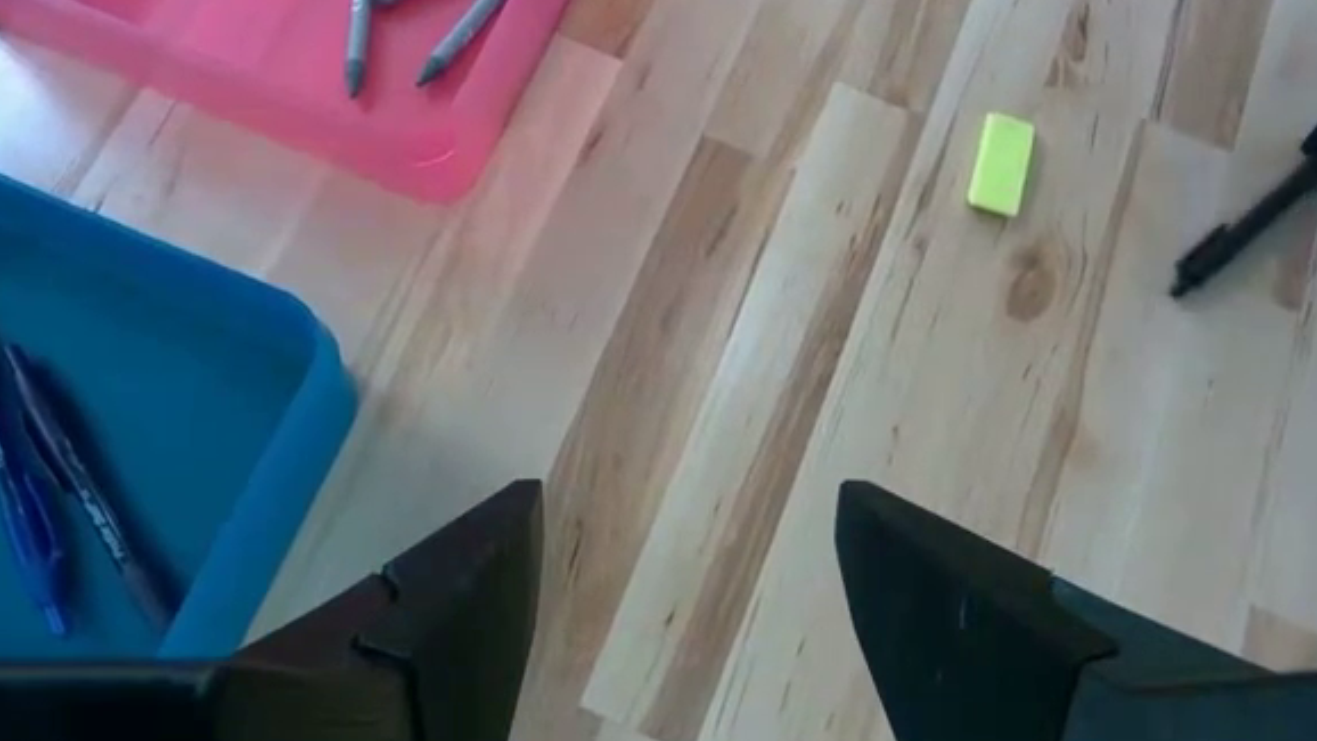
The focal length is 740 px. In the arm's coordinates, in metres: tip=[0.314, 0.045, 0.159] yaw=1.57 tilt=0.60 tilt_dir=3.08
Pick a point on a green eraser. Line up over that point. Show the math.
Green eraser: pixel (1008, 135)
Spot straight below the gripper: (644, 554)
Gap right in the picture ≈ 0.159 m
Gap up in the picture ≈ 0.180 m
Picture right, in the arm's axes = (cos(yaw), sin(yaw)) = (cos(1.57), sin(1.57)) = (0.001, 1.000)
Picture up, in the arm's axes = (-sin(yaw), cos(yaw)) = (-1.000, 0.001)
Move = gap right × picture right + gap up × picture up = 0.159 × (0.001, 1.000) + 0.180 × (-1.000, 0.001) = (-0.180, 0.159) m
New position = tip + move = (0.314, 0.045) + (-0.180, 0.159) = (0.134, 0.204) m
Length of the move = √((-0.180)² + 0.159²) = 0.240 m
Already lined up (within 0.02 m)? 0.240 ≥ 0.02, so no
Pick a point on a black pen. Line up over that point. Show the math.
Black pen: pixel (51, 441)
Spot straight below the gripper: (644, 554)
Gap right in the picture ≈ -0.221 m
Gap up in the picture ≈ 0.040 m
Picture right, in the arm's axes = (cos(yaw), sin(yaw)) = (cos(1.57), sin(1.57)) = (0.001, 1.000)
Picture up, in the arm's axes = (-sin(yaw), cos(yaw)) = (-1.000, 0.001)
Move = gap right × picture right + gap up × picture up = -0.221 × (0.001, 1.000) + 0.040 × (-1.000, 0.001) = (-0.040, -0.221) m
New position = tip + move = (0.314, 0.045) + (-0.040, -0.221) = (0.274, -0.176) m
Length of the move = √((-0.040)² + (-0.221)²) = 0.225 m
Already lined up (within 0.02 m)? 0.225 ≥ 0.02, so no
